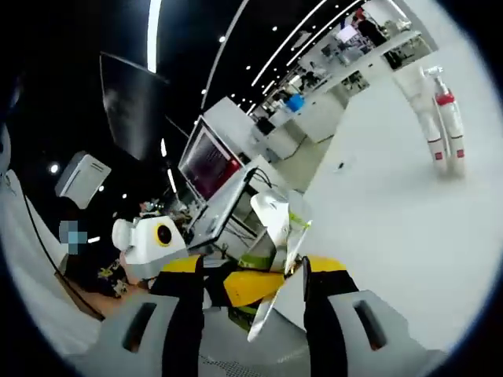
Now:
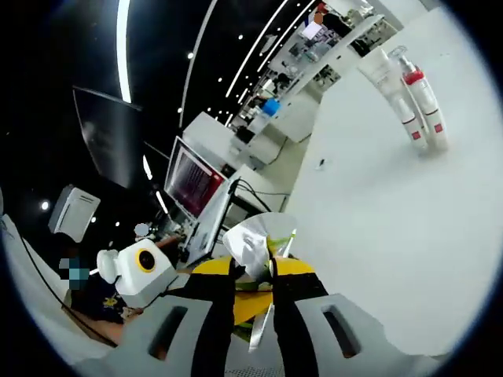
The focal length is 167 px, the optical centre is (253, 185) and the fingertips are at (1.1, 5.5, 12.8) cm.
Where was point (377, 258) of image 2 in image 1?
[384, 268]
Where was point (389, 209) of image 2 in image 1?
[402, 222]
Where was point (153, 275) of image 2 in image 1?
[167, 249]
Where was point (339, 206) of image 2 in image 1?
[353, 211]
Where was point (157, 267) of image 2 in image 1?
[172, 242]
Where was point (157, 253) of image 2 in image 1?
[174, 229]
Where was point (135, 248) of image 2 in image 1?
[154, 222]
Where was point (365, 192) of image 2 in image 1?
[381, 202]
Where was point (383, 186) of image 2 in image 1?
[400, 199]
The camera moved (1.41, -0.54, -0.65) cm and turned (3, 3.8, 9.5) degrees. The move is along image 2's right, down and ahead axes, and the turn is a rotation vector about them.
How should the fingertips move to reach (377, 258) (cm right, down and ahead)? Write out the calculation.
Same point in image 1: (384, 268)
Lens distortion: too large to triangulate
Depth ≈ 17.7 cm
Right of the camera ≈ 18.4 cm
Down from the camera ≈ 10.9 cm
From the fingertips = (right, down, depth) − fingertips = (18.4, 10.9, 17.7) − (1.1, 5.5, 12.8) = (17.3, 5.4, 4.9) cm
Between the fingers? no
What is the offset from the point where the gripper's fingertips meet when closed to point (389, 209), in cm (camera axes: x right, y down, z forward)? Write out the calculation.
Same point in image 1: (402, 222)
Lens distortion: too large to triangulate
Depth ≈ 20.4 cm
Right of the camera ≈ 22.5 cm
Down from the camera ≈ 3.9 cm
From the fingertips = (right, down, depth) − fingertips = (22.5, 3.9, 20.4) − (1.1, 5.5, 12.8) = (21.4, -1.6, 7.6) cm
Between the fingers? no
